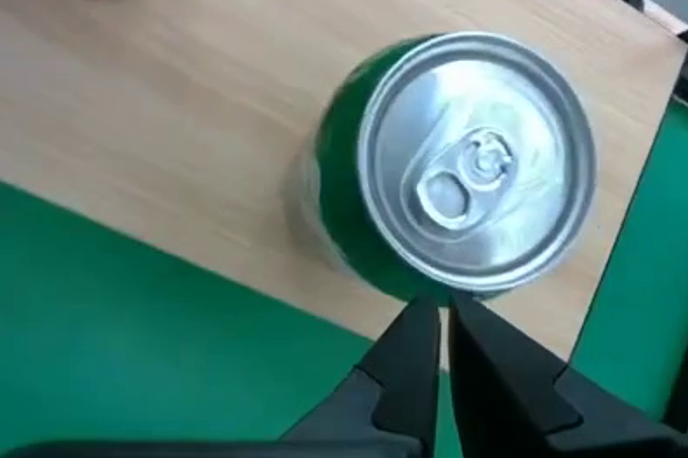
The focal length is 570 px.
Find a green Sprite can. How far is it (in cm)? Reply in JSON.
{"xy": [447, 174], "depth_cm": 12.4}
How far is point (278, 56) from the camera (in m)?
0.229
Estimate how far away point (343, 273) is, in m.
0.235
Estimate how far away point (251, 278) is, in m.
0.225
